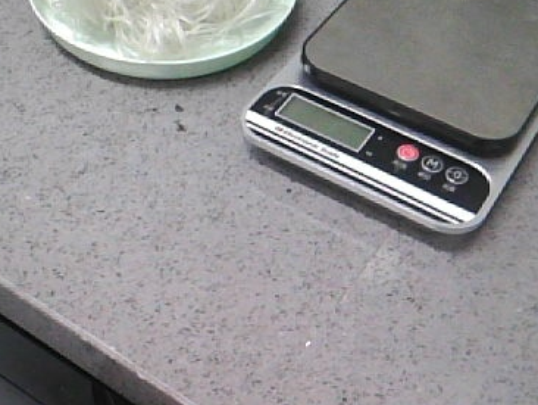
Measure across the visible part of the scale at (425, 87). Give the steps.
Physical span ≈ 14.1 cm
Edge pixels: (317, 29), (531, 141)
Apparent span = √((531 - 317)² + (141 - 29)²) = 242 px
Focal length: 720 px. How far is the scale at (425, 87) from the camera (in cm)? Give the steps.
Depth = focal length · physical span / apparent span = 720 · 14.1 / 242 = 42.0 cm
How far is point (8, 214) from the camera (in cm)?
39.9
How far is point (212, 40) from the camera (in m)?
0.460
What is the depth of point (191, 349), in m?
0.353
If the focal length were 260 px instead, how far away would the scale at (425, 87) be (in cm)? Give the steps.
Depth = focal length · physical span / apparent span = 260 · 14.1 / 242 = 15.1 cm
